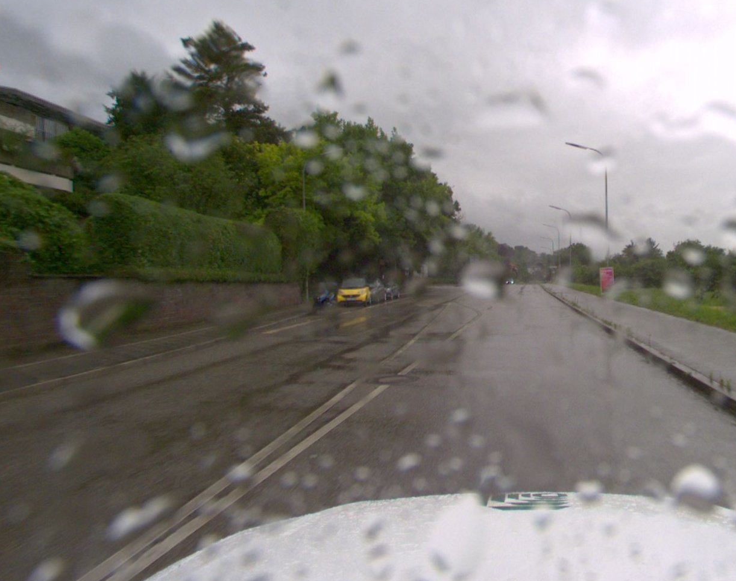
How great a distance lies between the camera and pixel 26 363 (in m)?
11.7

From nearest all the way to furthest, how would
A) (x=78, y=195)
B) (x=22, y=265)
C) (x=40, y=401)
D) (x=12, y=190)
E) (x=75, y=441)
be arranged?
(x=75, y=441)
(x=40, y=401)
(x=22, y=265)
(x=12, y=190)
(x=78, y=195)

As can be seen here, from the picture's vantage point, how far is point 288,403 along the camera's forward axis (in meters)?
7.67

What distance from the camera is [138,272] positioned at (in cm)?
1737

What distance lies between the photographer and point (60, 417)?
7544mm

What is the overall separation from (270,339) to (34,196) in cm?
714

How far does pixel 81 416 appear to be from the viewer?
7.67 meters

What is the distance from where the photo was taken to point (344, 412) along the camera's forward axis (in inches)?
271

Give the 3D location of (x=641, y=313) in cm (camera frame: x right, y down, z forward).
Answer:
(885, 75, 1746)

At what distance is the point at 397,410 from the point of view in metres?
7.00

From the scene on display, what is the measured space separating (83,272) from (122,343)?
394 cm

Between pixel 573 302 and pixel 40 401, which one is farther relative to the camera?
pixel 573 302

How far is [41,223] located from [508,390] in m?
14.3

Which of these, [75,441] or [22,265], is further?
[22,265]

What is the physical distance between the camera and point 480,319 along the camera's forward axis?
762 inches

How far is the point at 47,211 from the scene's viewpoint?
17547mm

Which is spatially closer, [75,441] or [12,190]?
[75,441]

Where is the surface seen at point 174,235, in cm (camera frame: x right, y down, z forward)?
(-544, -166, 1942)

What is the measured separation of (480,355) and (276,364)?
359 centimetres

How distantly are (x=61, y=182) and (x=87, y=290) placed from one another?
20.1 metres

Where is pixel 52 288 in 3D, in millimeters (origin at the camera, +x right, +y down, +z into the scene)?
(-6343, -74, 14388)

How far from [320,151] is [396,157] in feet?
37.6

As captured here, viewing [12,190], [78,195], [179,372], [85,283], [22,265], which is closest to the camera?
[179,372]
